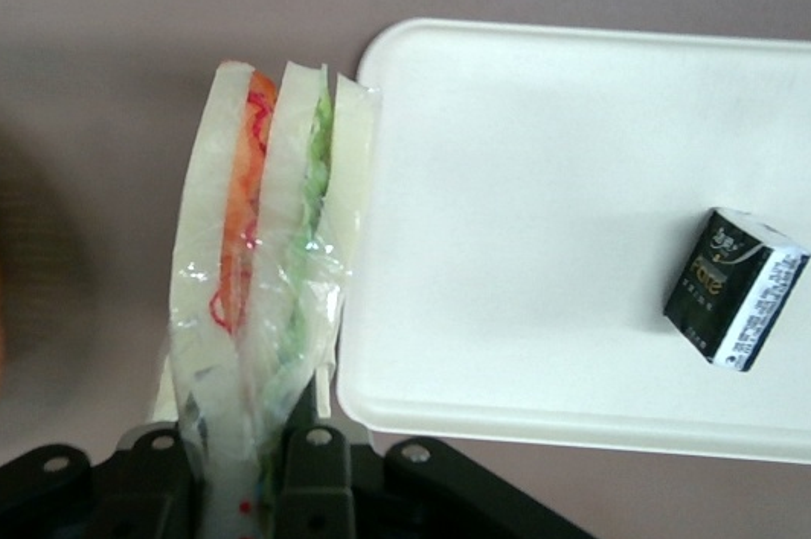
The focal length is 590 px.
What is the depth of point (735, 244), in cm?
31.2
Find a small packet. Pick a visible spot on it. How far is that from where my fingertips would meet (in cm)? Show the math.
Where the fingertips would meet: pixel (285, 388), depth ≈ 16.3 cm
Small packet: pixel (738, 285), depth ≈ 30.4 cm
Ahead = object depth − fingertip depth = 30.4 − 16.3 = 14.1 cm
Right of the fingertips ≈ 22.4 cm
Down from the fingertips ≈ -0.8 cm
Distance = √(ahead² + right² + down²) = √(14.1² + 22.4² + (-0.8)²) = 26.5 cm
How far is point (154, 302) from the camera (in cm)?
38.7
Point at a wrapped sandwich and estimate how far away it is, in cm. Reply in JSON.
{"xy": [270, 239], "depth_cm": 14.5}
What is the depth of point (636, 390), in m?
0.387
